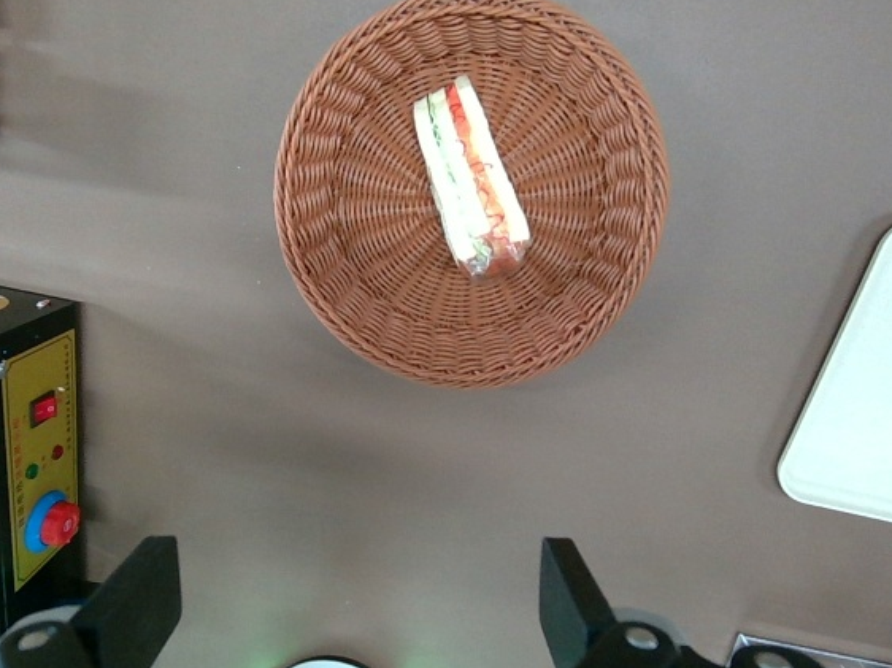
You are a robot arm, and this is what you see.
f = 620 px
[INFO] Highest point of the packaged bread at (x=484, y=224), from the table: 132 mm.
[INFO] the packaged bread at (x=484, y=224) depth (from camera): 397 mm.
